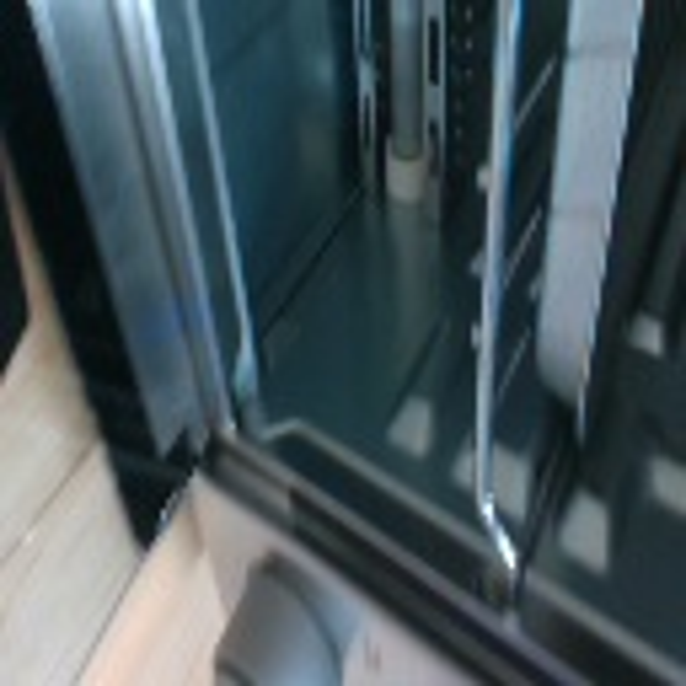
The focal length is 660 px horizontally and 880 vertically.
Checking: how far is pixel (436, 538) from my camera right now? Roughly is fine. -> 16 centimetres.
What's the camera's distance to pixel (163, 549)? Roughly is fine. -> 23 centimetres.
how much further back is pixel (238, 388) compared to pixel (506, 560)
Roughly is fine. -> 3 centimetres.
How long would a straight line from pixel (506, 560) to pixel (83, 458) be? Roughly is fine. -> 11 centimetres.
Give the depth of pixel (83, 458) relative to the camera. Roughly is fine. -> 18 centimetres.
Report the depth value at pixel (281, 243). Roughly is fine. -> 21 centimetres.
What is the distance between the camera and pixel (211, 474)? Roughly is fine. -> 19 centimetres.
